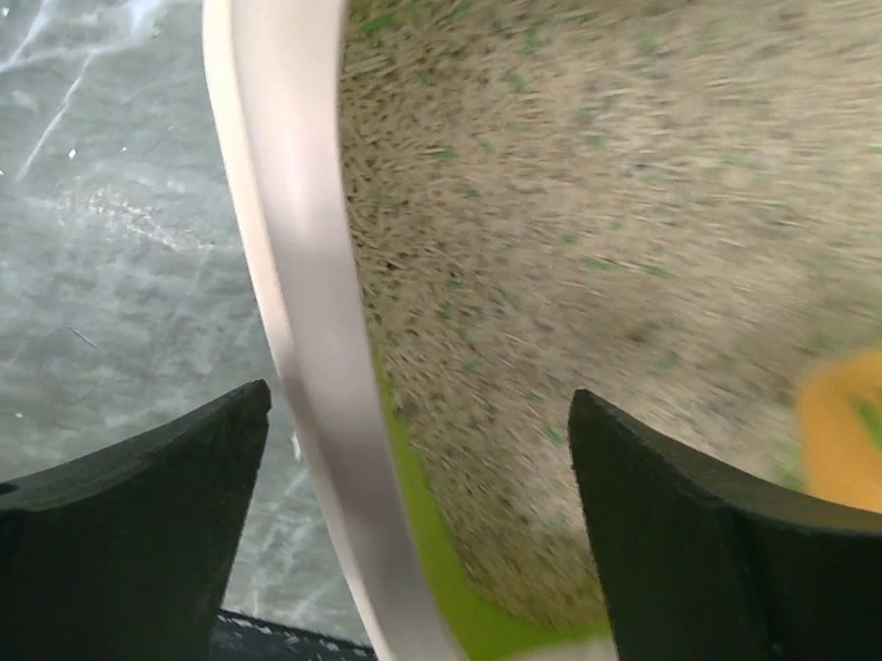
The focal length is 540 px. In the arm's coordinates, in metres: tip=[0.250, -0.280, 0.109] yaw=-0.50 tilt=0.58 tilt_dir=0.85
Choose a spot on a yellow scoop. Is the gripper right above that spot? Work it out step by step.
Yellow scoop: pixel (841, 398)
Spot straight below the gripper: (398, 317)
Offset right in the image ≈ 0.134 m
Offset up in the image ≈ -0.007 m
Image right, in the arm's axes = (cos(yaw), sin(yaw)) = (cos(-0.50), sin(-0.50)) = (0.878, -0.479)
Image up, in the arm's axes = (-sin(yaw), cos(yaw)) = (0.479, 0.878)
Move = offset right · image right + offset up · image up = 0.134 · (0.878, -0.479) + (-0.007) · (0.479, 0.878) = (0.114, -0.070) m
Goal = tip + move = (0.250, -0.280) + (0.114, -0.070) = (0.364, -0.350) m
Length of the move = √(0.114² + (-0.070)²) = 0.134 m
Lined up (within 0.02 m)? 0.134 ≥ 0.02, so no
